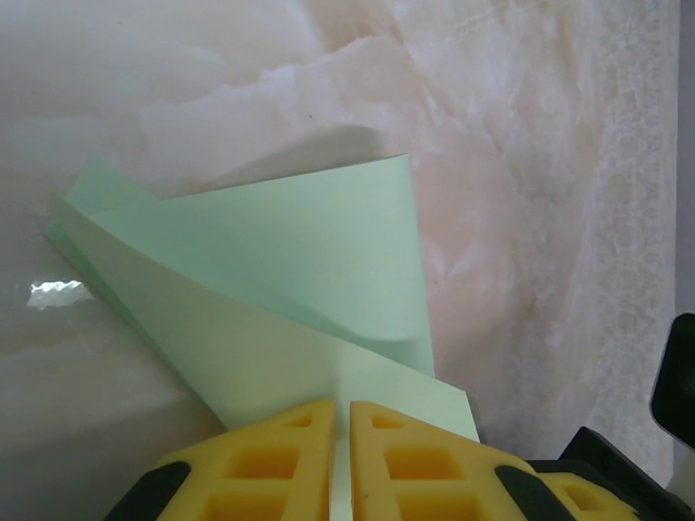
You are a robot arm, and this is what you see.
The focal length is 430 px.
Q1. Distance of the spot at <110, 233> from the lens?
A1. 6.8 centimeters

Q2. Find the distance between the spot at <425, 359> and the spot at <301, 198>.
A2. 6.7 centimeters

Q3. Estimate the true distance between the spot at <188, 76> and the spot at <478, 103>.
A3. 11.0 centimeters

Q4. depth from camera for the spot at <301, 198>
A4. 9.6 centimeters

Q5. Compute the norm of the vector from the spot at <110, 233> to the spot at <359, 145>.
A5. 6.5 centimeters

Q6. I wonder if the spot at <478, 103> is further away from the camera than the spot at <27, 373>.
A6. yes

